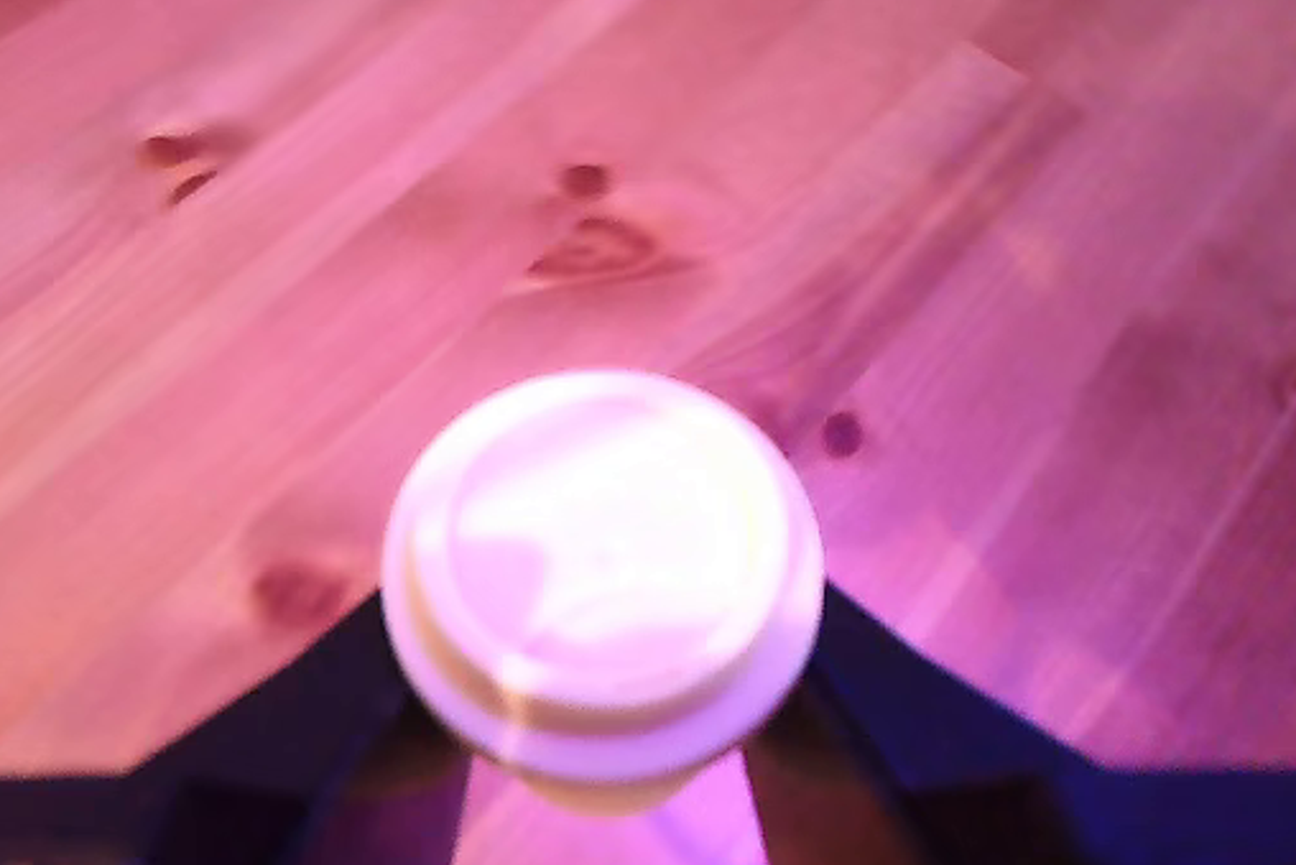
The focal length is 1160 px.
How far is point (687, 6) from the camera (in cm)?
40.2
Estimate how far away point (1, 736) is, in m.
0.272
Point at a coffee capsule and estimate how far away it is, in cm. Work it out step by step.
Position in the image: (603, 580)
Endpoints: (453, 726), (752, 427)
Apparent size = √((752 − 453)² + (726 − 427)²) = 423 px
Actual size ≈ 3.2 cm
Distance = focal length × actual size / apparent size = 1160 × 3.2 / 423 = 8.8 cm
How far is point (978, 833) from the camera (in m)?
0.065
